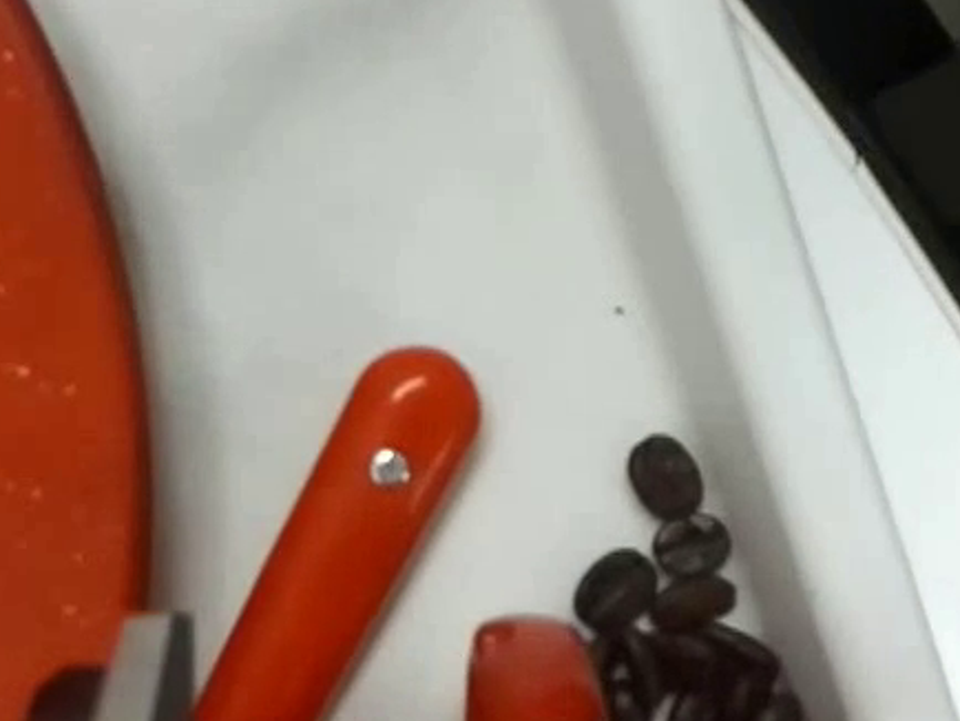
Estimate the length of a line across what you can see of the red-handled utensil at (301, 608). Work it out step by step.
Real size ≈ 1.7 cm
Edges: (255, 585), (368, 642)
Size in pixels = √((368 - 255)² + (642 - 585)²) = 127 px
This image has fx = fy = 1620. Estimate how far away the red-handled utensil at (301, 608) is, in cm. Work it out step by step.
Depth = focal length · real size / size in pixels = 1620 · 1.7 / 127 = 21.7 cm
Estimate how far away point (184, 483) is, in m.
0.223
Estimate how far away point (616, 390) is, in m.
0.222
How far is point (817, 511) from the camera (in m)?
0.202
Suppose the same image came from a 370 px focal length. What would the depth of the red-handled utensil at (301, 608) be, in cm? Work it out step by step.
Depth = focal length · real size / size in pixels = 370 · 1.7 / 127 = 5.0 cm
